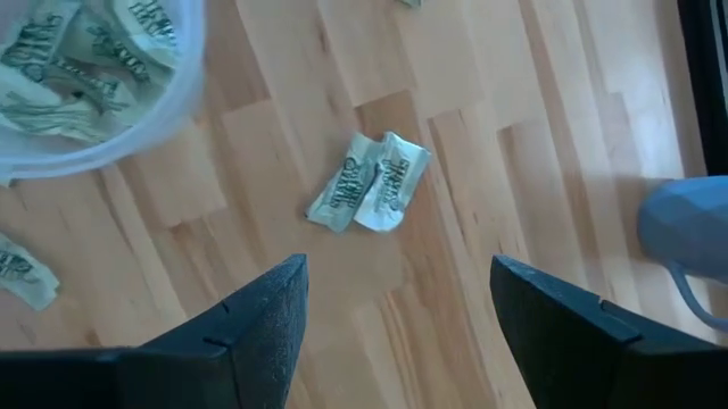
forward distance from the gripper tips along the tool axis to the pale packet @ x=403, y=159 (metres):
0.13
